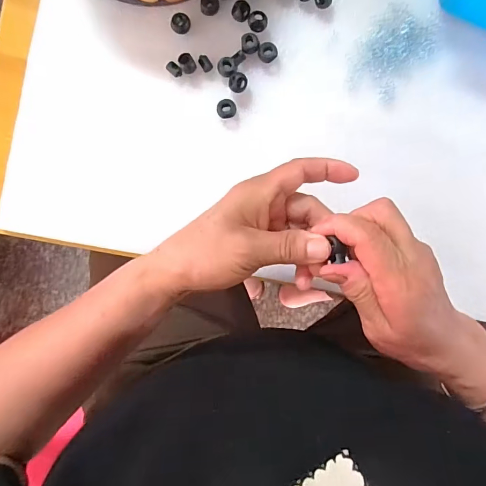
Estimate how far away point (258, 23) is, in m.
0.340
